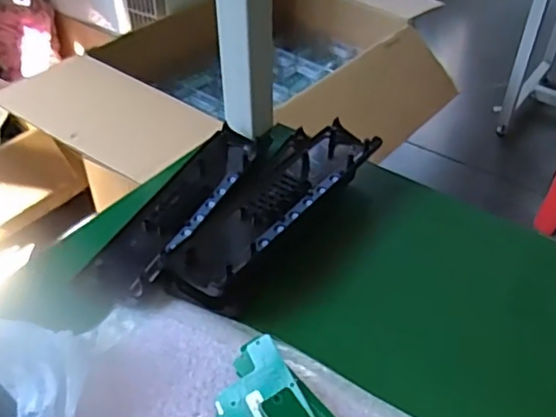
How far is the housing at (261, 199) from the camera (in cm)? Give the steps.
Edge pixels: (182, 280), (350, 132)
Actual size ~ 20.8 cm
Size in pixels = sqrt((350 - 182)**2 + (280 - 132)**2) = 224 px
Focal length ~ 590 px
Distance = focal length * actual size / size in pixels = 590 * 20.8 / 224 = 54.8 cm
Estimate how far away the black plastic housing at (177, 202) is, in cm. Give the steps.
Edge pixels: (244, 137), (103, 292)
Actual size ~ 19.8 cm
Size in pixels = sqrt((244 - 103)**2 + (292 - 137)**2) = 210 px
Distance = focal length * actual size / size in pixels = 590 * 19.8 / 210 = 55.6 cm
